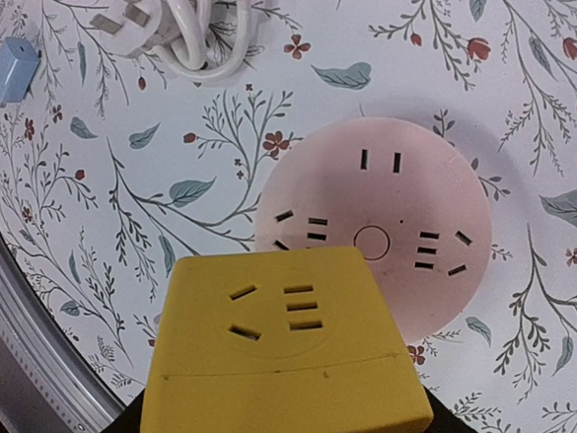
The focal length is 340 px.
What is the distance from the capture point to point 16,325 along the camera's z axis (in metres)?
0.296

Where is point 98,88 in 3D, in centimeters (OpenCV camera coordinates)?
(-12.7, -8.5, 18.9)

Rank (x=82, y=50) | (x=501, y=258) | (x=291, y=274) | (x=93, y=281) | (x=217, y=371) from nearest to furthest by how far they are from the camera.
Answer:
(x=217, y=371) → (x=291, y=274) → (x=501, y=258) → (x=82, y=50) → (x=93, y=281)

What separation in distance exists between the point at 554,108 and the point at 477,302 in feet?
0.341

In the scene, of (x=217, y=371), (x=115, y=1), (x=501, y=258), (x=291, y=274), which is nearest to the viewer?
(x=217, y=371)

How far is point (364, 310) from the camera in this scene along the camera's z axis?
79mm

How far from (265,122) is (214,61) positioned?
0.045m

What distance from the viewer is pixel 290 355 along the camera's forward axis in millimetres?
67

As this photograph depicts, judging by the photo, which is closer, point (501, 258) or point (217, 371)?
point (217, 371)

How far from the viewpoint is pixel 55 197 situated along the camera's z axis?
0.222m

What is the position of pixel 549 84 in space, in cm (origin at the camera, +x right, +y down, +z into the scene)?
(12.5, -6.2, 11.9)

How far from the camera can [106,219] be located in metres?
0.208

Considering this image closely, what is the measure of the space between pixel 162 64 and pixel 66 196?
128mm

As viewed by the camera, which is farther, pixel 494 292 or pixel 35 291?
pixel 35 291

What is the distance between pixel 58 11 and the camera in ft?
0.617

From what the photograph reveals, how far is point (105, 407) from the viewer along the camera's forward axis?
0.272m

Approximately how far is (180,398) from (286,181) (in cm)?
9.6

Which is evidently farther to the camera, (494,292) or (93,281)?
(93,281)

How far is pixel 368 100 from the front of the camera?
14.7cm

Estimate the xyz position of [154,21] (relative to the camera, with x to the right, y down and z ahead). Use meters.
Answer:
(-0.059, -0.086, 0.123)

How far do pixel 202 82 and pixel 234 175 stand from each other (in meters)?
0.054

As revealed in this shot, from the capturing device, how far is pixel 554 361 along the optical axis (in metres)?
0.143
